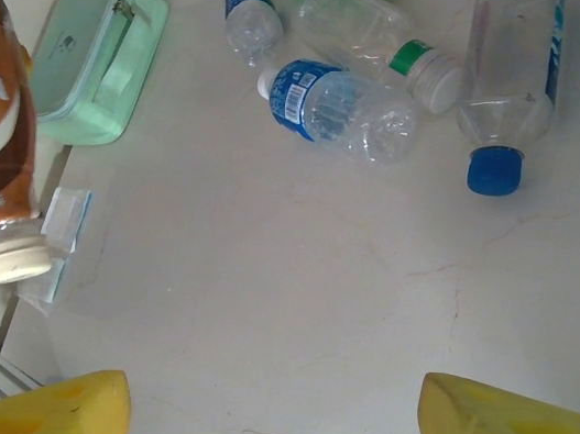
Query: From the viewpoint of someone standing in front of the camera but facing toward the lens, on which side, left or right, does the blue-labelled bottle seen at [328, 106] sit relative to the blue-capped bottle seen at [513, 74]?
Result: right
Query: After a horizontal flip of the picture, would the blue-labelled bottle seen at [328, 106] sit further to the left or right than the blue-capped bottle seen at [513, 74]?
Result: right
